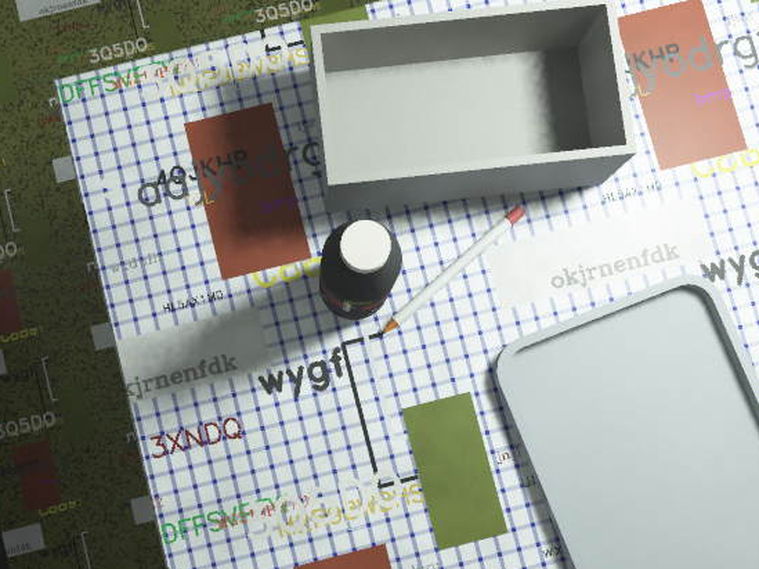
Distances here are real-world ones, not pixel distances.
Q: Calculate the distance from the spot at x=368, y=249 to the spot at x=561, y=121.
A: 24.7 centimetres
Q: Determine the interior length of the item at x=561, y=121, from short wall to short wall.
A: 19.7 centimetres
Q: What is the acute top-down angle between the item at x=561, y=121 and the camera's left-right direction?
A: 7 deg
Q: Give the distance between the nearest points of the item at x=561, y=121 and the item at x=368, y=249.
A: 3.0 centimetres
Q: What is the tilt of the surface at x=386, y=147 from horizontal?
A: 0 deg
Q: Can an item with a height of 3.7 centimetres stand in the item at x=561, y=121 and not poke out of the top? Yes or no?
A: Yes
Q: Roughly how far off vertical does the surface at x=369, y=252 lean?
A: 90 deg
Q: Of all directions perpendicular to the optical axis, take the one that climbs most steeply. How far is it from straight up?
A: 80 deg
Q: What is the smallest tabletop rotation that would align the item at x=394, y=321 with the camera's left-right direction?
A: 42 deg
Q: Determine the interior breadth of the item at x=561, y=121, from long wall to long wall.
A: 10.0 centimetres
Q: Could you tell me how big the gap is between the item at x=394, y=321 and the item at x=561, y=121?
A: 1.1 centimetres
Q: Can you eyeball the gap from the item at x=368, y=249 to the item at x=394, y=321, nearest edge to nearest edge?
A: 1.0 centimetres
